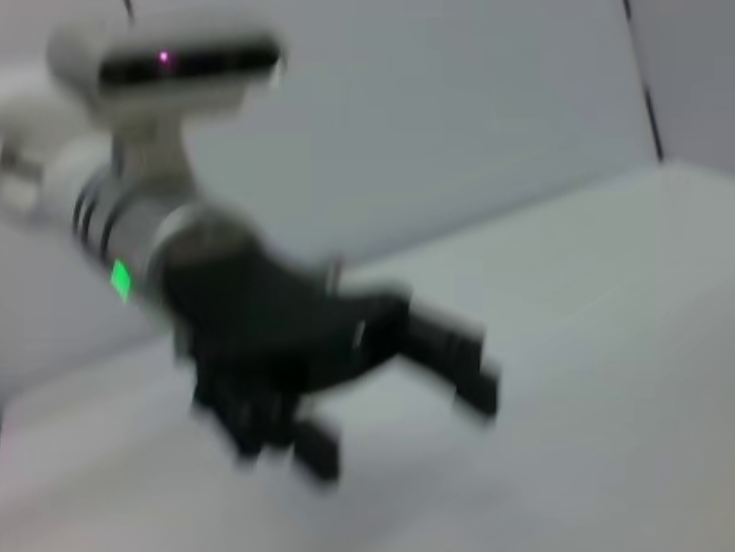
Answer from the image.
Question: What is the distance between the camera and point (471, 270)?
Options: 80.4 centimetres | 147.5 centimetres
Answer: 80.4 centimetres

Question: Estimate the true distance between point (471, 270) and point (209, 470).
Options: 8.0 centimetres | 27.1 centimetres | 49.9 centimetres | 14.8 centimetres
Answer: 27.1 centimetres

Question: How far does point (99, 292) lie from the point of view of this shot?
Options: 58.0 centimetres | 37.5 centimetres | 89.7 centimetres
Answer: 89.7 centimetres

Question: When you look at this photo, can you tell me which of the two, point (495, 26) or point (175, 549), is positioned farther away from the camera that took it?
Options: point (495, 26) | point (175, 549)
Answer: point (495, 26)

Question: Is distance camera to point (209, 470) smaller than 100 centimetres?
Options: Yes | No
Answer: Yes

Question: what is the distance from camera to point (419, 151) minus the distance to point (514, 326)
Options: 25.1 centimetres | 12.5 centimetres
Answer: 25.1 centimetres

